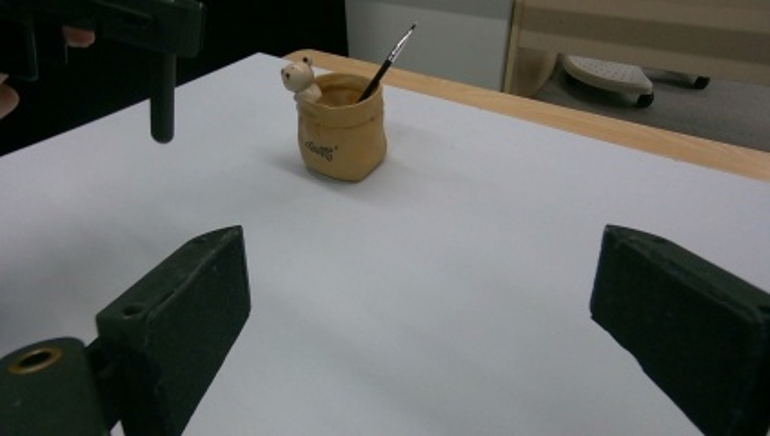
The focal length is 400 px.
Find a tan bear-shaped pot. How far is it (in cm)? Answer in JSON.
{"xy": [340, 126], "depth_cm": 33.2}
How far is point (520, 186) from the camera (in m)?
0.35
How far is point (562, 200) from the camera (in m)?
0.34
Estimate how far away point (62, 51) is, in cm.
19.7
